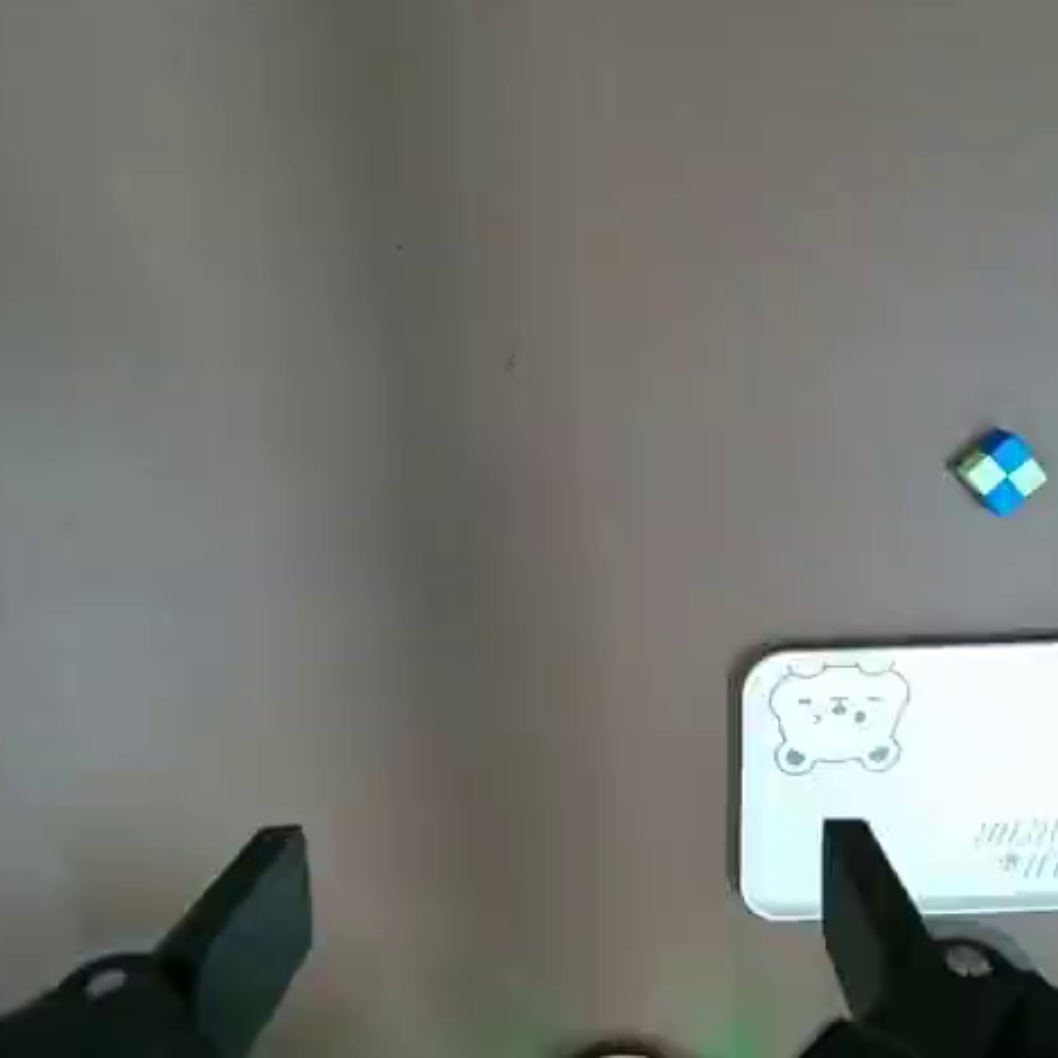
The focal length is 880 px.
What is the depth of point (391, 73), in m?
0.527
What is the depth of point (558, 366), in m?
0.569
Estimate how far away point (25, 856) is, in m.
0.645
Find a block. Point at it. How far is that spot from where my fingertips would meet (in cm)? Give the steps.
Where the fingertips would meet: pixel (573, 826), depth ≈ 15.6 cm
Block: pixel (1002, 470), depth ≈ 56.8 cm
Forward = object depth - fingertip depth = 56.8 - 15.6 = 41.2 cm
Right of the fingertips ≈ 25.8 cm
Down from the fingertips ≈ -8.7 cm
Straight-line distance = sqrt(forward^2 + right^2 + down^2) = sqrt(41.2^2 + 25.8^2 + (-8.7)^2) = 49.4 cm
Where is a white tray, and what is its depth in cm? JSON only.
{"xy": [995, 763], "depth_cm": 63.9}
